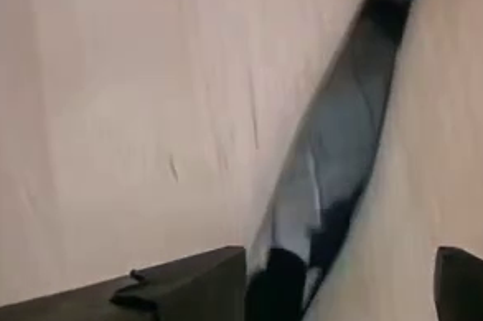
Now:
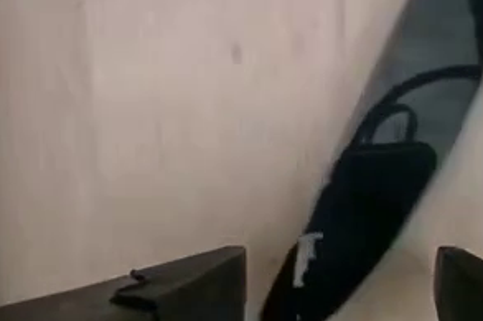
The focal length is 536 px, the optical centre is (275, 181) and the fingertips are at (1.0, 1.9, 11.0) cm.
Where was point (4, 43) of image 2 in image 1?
out of view
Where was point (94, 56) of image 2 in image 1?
[58, 177]
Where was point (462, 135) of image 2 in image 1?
[358, 219]
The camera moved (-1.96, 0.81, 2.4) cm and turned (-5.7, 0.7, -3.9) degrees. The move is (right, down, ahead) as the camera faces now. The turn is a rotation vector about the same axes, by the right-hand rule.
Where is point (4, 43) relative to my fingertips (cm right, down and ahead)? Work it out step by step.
Match in image 1: out of view, so can't triangulate
Depth ≈ 12.3 cm
Right of the camera = (x - centre x) × depth / focal length = (4 - 275) × 12.3 / 536 = -6.2 cm
Down from the camera = (y - centre y) × depth / focal length = (43 - 181) × 12.3 / 536 = -3.2 cm
From the fingertips = (right, down, depth) - fingertips = (-6.2, -3.2, 12.3) - (1.0, 1.9, 11.0) = (-7.2, -5.1, 1.3) cm
Between the fingers? no
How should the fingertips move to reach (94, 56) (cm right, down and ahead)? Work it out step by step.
Match in image 1: (58, 177)
Lens distortion: small
Corrected for the turn = (58, 177) rotated by (5.7, -0.7, 3.9) degrees = (51, 108)
Disparity in y = 108 - 56 = 52 px
Pixels from centre = 108 - 181 = -73 px
Depth = (focal length × move down - pixels from centre × move ahead) / disparity = (536 × 0.81 - (-73) × 2.4) / 52 = (434.16 - (-175.2)) / 52 = 609.36 / 52 = 11.7 cm
Right of the camera = (x - centre x) × depth / focal length = (94 - 275) × 11.7 / 536 = -4.0 cm
Down from the camera = (y - centre y) × depth / focal length = (56 - 181) × 11.7 / 536 = -2.7 cm
From the fingertips = (right, down, depth) - fingertips = (-4.0, -2.7, 11.7) - (1.0, 1.9, 11.0) = (-5.0, -4.6, 0.7) cm
Between the fingers? no
